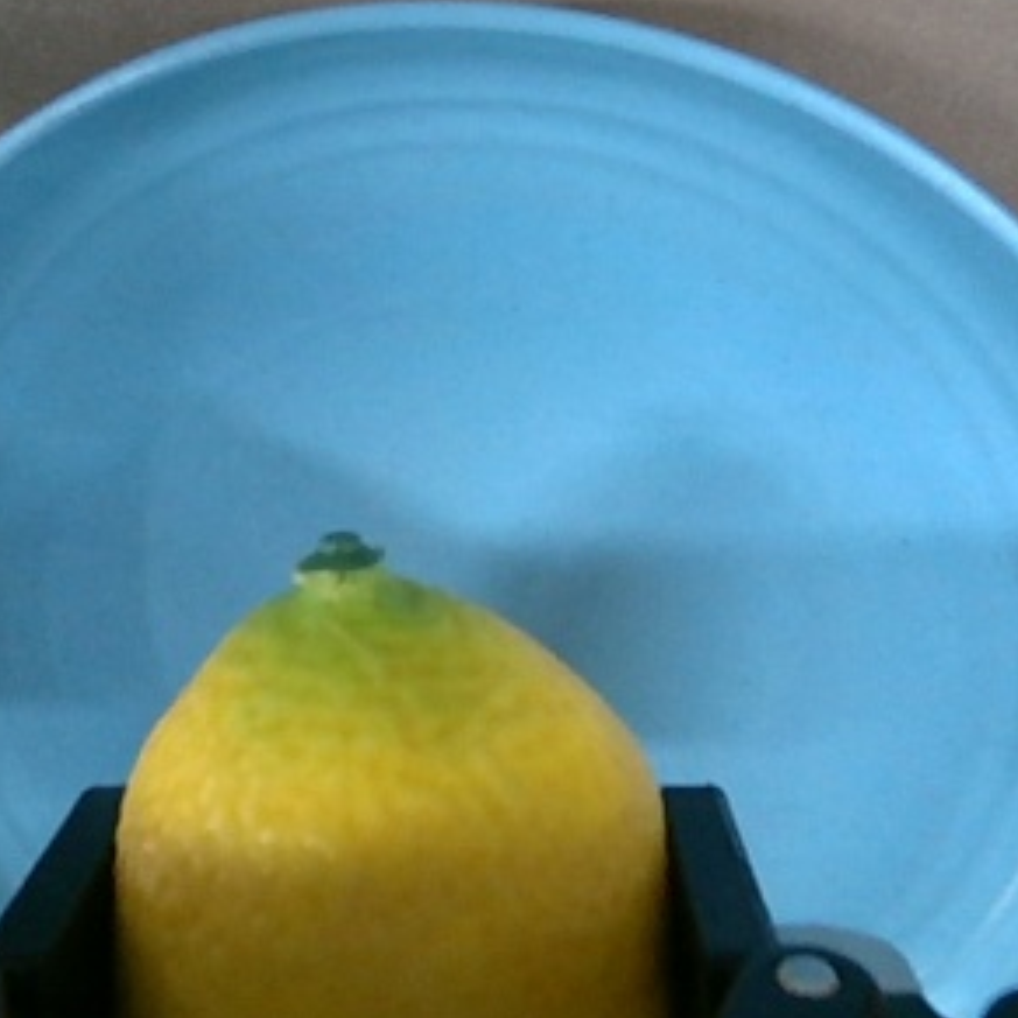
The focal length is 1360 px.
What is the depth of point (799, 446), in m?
0.18
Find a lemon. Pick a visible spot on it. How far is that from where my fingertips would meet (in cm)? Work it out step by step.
Where the fingertips would meet: at (405, 837), depth ≈ 16.4 cm
Lemon: at (390, 862), depth ≈ 12.2 cm
Forward = object depth − fingertip depth = 12.2 − 16.4 = -4.2 cm
Right of the fingertips ≈ 0.1 cm
Down from the fingertips ≈ -1.3 cm
Straight-line distance = √(forward² + right² + down²) = √((-4.2)² + 0.1² + (-1.3)²) = 4.4 cm
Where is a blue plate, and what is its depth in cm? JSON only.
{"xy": [575, 306], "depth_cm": 18.0}
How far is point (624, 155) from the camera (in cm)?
16.8
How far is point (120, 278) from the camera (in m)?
0.18
